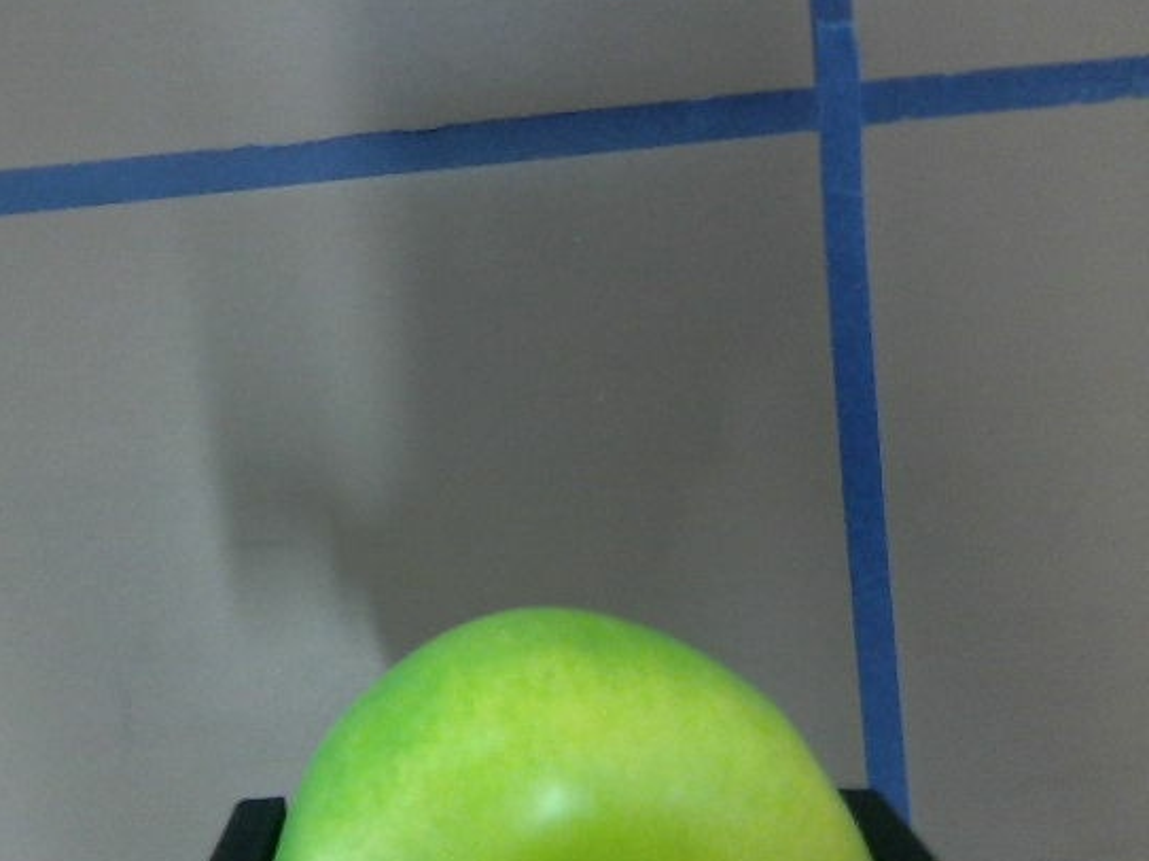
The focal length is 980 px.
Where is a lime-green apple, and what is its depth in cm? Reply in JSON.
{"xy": [558, 796], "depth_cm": 12.0}
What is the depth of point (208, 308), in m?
0.223
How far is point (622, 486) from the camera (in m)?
0.231
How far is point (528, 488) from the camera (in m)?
0.230
